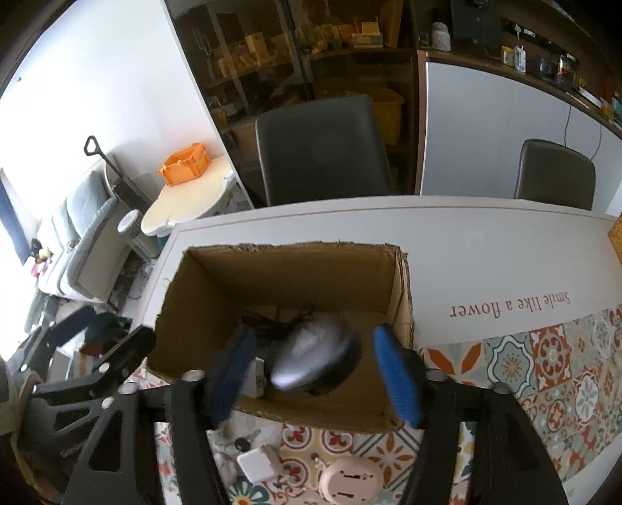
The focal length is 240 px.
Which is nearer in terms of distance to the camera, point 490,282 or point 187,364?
point 187,364

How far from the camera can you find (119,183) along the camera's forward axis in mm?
1161

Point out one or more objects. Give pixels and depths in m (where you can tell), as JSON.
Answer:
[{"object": "round grey case", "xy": [314, 357]}, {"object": "box", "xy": [296, 280], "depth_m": 0.260}]

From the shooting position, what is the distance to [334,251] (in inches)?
8.16

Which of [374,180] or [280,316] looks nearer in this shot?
[280,316]

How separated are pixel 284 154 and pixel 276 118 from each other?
12.0 centimetres

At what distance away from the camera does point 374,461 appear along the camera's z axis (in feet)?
0.690

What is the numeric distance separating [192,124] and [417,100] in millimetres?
1221

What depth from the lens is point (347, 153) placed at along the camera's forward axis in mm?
661

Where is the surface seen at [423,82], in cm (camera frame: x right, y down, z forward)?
(36.7, -62.9, 57.0)

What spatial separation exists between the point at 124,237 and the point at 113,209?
0.454 metres

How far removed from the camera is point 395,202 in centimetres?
43.6

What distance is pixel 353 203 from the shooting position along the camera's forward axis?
1.498ft

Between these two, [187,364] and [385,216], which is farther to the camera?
[385,216]

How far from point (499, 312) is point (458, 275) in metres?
0.091

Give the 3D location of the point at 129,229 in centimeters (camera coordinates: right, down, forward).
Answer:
(-110.2, -22.5, 109.9)

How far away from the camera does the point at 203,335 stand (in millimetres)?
269

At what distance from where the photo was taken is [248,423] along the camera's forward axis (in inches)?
10.45
